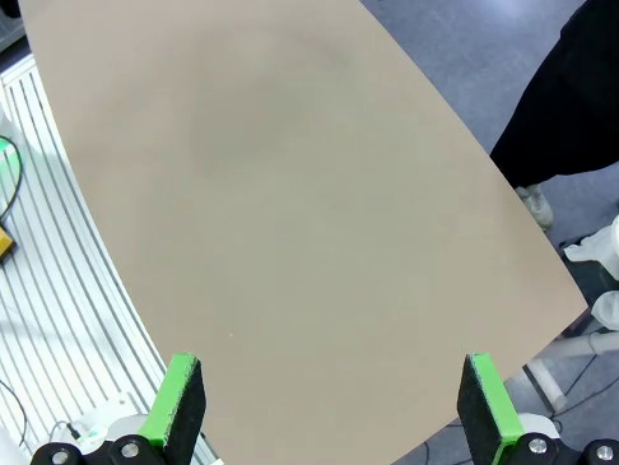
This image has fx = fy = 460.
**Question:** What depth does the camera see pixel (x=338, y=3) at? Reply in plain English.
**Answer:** In this image, the depth of pixel (x=338, y=3) is roughly 80.5 centimetres.

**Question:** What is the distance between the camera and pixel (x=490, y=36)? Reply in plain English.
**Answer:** The depth of pixel (x=490, y=36) is 189.7 centimetres.

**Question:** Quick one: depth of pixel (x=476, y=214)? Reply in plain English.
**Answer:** Pixel (x=476, y=214) appears at a camera distance of 69.1 centimetres.

